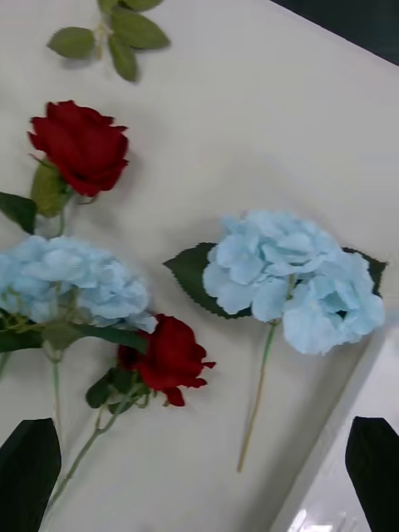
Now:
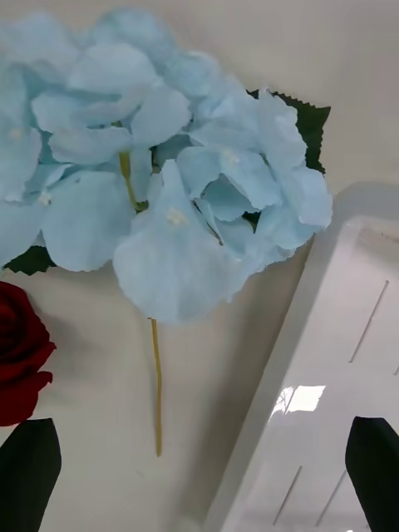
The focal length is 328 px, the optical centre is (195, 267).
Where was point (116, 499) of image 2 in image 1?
[200, 502]
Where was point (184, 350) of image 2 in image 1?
[275, 392]
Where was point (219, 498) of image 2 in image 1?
[278, 521]
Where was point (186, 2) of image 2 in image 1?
[315, 202]
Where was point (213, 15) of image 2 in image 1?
[328, 209]
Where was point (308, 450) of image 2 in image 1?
[352, 504]
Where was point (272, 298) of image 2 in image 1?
[338, 369]
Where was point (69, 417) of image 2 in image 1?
[190, 422]
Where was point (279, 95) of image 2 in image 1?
[358, 252]
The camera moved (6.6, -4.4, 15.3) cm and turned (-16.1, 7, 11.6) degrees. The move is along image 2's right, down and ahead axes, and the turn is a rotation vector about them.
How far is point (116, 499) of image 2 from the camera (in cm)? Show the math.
Same point in image 1: (200, 502)
Lens distortion: too large to triangulate
Depth by eye ≈ 27.4 cm
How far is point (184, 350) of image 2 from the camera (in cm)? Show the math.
Same point in image 1: (275, 392)
Lens distortion: small
With the camera's turn undone = (275, 392) rotated by (16.1, -7, -11.6) degrees = (243, 280)
Shift in y = 280 - 350 = -70 px
Pixels from centre = 280 - 267 = 13 px
Depth = (focal length × move down - pixels from centre × move ahead) / shift = (328 × (-4.4) - 13 × 15.3) / (-70) = (-1443.2 - 198.9) / (-70) = -1642.1 / (-70) = 23.5 cm
